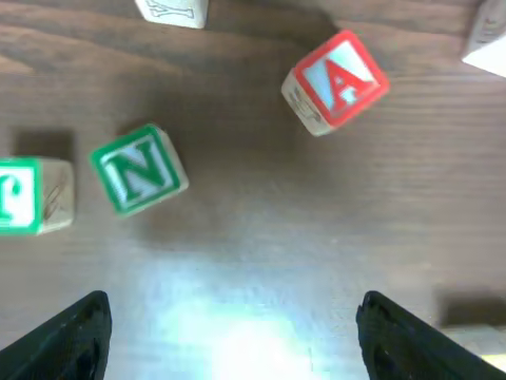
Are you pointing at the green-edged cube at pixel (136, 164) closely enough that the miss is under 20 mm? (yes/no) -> no
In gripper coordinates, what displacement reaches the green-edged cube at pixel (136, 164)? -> 37 mm left; 21 mm up; 57 mm forward
